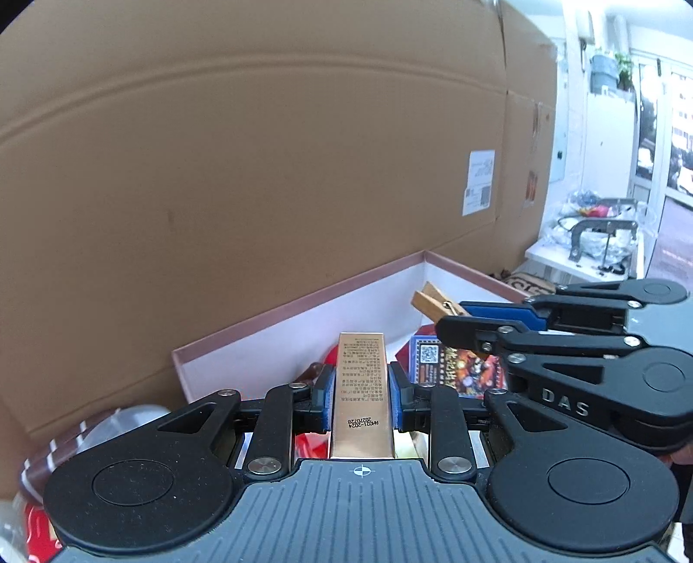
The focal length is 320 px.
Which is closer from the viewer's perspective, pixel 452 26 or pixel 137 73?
pixel 137 73

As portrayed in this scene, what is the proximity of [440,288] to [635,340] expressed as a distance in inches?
11.51

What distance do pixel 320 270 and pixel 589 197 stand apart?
1074mm

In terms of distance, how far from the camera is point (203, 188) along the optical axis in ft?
0.66

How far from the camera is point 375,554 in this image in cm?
3.8

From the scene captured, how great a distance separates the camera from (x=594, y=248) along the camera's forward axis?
0.61 meters

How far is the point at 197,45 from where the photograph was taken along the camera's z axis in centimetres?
15.0

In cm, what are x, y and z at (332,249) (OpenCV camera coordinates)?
(-2.5, -4.2, 30.4)

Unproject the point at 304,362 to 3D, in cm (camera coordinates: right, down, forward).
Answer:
(-5.7, 7.1, 32.9)

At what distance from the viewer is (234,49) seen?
0.549 feet

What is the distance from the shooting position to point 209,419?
0.08m

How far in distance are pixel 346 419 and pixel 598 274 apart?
2.296 feet

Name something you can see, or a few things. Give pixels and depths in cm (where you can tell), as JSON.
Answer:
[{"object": "clear cup", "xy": [108, 429]}, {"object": "open pink storage box", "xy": [303, 299], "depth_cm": 30.1}, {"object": "clothespin", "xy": [435, 301], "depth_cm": 19.1}, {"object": "large cardboard wall", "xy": [260, 152], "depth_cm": 21.9}, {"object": "card pack", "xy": [455, 366], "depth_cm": 28.4}, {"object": "long gold box", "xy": [358, 390], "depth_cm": 12.4}]

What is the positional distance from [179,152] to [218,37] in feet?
0.29

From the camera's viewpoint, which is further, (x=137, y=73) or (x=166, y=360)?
(x=166, y=360)

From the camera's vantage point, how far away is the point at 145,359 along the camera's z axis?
8.60 inches

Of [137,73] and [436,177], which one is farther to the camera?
[436,177]

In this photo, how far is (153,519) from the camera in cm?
3.8
